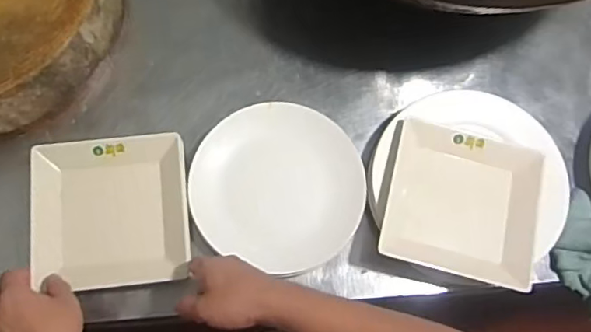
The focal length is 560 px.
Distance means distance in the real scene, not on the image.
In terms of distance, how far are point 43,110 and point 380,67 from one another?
462mm

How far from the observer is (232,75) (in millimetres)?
806

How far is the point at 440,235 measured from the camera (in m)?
0.705

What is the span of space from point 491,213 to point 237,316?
0.366 meters

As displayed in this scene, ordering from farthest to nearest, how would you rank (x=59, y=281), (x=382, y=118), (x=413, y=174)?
(x=382, y=118)
(x=413, y=174)
(x=59, y=281)

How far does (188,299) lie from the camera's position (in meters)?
0.577

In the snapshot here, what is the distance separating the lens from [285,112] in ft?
2.474

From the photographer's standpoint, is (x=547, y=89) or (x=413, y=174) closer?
(x=413, y=174)

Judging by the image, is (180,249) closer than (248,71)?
Yes

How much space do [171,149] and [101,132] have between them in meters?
0.118

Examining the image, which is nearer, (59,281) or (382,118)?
(59,281)

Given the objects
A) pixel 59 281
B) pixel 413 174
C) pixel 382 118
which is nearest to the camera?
pixel 59 281

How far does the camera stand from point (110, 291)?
692mm

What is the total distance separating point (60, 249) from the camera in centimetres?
68.0

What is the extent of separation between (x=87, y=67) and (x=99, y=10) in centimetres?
7.5

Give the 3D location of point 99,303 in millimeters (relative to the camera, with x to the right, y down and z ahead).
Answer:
(-251, 176, 700)

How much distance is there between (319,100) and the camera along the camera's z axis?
78.7 cm

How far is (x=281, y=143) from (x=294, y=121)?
0.034 metres

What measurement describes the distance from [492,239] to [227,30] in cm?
46.8

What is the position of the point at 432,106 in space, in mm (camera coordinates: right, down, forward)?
(186, -81, 771)

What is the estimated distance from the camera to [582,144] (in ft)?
2.636

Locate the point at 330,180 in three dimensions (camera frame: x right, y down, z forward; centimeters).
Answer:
(4.7, 2.0, 74.5)

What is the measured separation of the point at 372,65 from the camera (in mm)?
805
